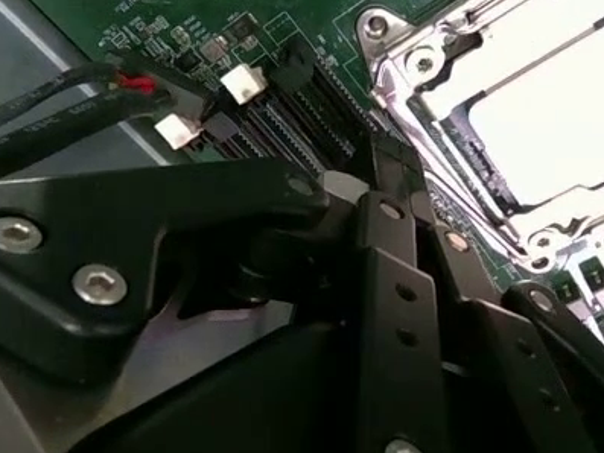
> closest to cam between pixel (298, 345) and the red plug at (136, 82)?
It's pixel (298, 345).
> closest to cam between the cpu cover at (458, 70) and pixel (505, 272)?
It's the cpu cover at (458, 70).
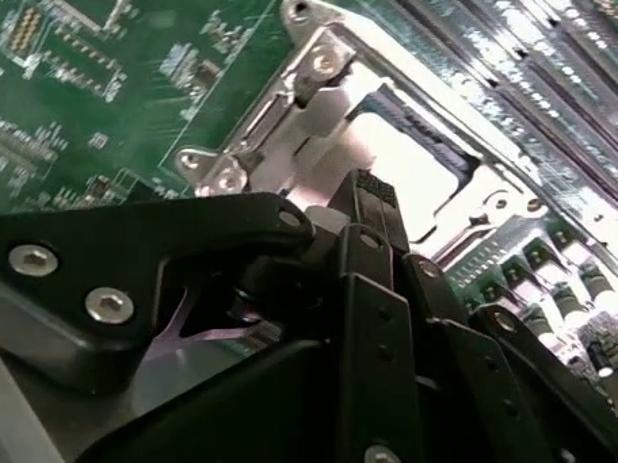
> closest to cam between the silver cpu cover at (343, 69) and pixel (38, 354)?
It's pixel (38, 354).
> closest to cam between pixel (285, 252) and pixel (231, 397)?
It's pixel (231, 397).
